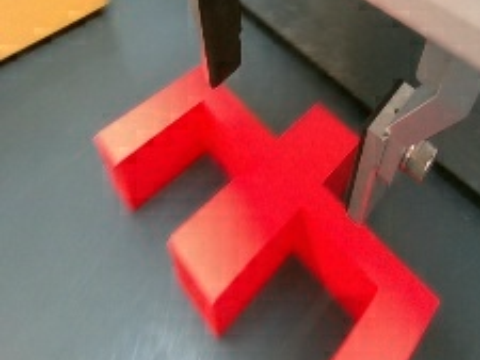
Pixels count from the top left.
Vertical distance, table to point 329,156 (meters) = 0.03
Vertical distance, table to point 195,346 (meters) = 0.00
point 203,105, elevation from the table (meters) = 0.03
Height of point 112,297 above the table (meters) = 0.00
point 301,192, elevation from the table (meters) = 0.03
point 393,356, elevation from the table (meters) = 0.03
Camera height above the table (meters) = 0.15
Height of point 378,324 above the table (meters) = 0.03
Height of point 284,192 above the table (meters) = 0.03
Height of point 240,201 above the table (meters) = 0.03
